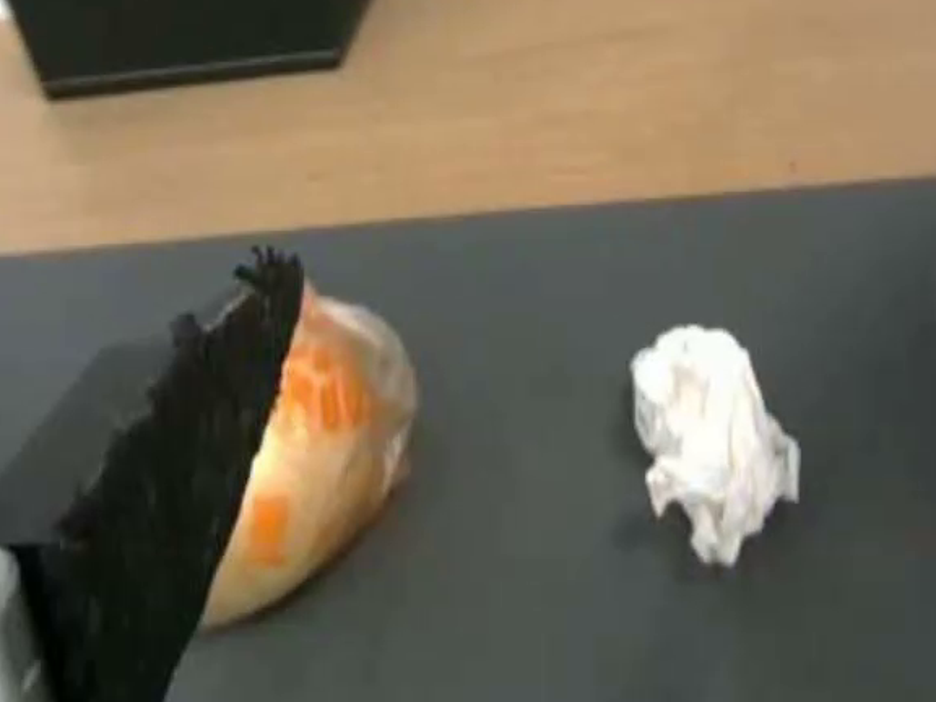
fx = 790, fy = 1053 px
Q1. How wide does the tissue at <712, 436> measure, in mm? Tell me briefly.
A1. In reality, the tissue at <712, 436> is 38 mm wide.

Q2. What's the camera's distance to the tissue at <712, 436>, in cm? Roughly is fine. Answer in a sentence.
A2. Measured from the camera, the tissue at <712, 436> is 23 cm away.

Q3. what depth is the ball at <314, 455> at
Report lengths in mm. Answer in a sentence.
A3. From where the picture was taken, the ball at <314, 455> is about 228 mm away.

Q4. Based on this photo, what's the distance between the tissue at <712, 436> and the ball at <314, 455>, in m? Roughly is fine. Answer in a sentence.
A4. In the real scene, the tissue at <712, 436> and the ball at <314, 455> are separated by 0.11 m, point to point.

